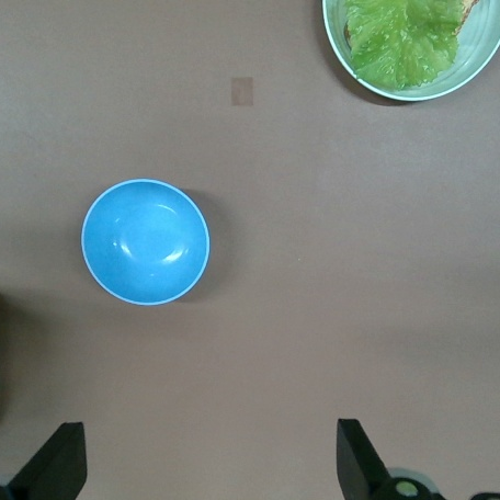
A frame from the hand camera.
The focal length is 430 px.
The distance from the fingertips to the blue bowl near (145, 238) is 36.2 cm.
